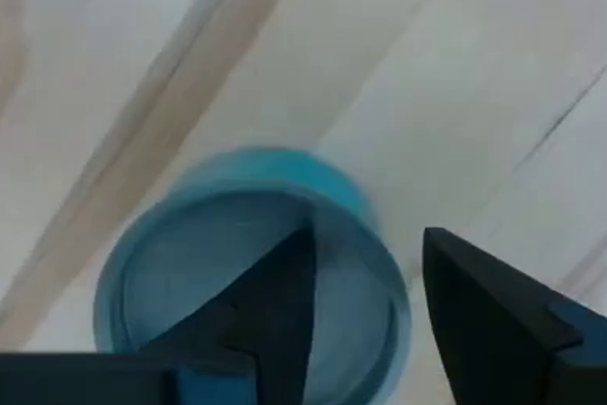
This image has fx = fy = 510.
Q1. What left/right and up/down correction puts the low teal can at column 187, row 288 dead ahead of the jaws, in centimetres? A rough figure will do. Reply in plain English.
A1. Needs 4 centimetres to the left and 1 centimetre down to point at the low teal can at column 187, row 288.

